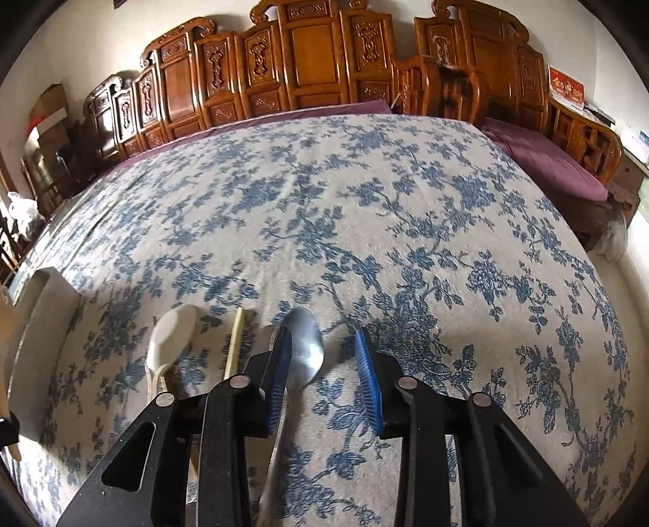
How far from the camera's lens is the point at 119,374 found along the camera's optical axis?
131mm

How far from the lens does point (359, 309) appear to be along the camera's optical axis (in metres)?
0.150

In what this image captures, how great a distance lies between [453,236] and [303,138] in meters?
0.279

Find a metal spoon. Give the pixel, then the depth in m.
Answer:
(304,349), 0.128 m

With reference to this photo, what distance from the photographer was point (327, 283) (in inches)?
6.49

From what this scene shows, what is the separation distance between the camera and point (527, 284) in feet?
0.464

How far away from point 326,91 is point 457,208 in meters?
0.967

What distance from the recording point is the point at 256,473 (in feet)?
0.306

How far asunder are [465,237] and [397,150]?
6.85 inches

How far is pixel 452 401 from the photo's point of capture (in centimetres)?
7.2

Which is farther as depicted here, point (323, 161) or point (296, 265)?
point (323, 161)

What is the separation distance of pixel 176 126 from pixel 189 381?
1376 mm

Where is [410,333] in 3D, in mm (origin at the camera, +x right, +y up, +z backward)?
(50, -35, -135)

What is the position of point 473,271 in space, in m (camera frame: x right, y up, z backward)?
(0.107, 0.002, -0.156)

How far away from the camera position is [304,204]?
22.7cm

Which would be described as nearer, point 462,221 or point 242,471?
point 242,471

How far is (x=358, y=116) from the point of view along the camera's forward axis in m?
0.405
